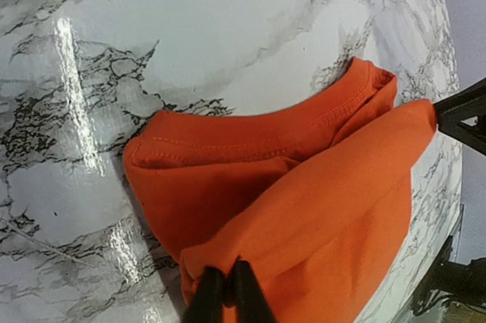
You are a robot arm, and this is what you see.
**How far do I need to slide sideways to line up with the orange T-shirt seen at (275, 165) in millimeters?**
Roughly 27 mm right.

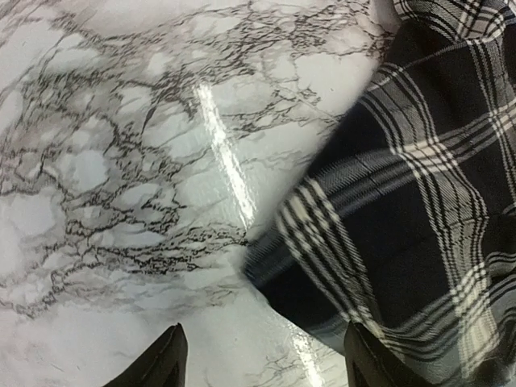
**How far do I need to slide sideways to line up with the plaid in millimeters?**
Roughly 60 mm right.

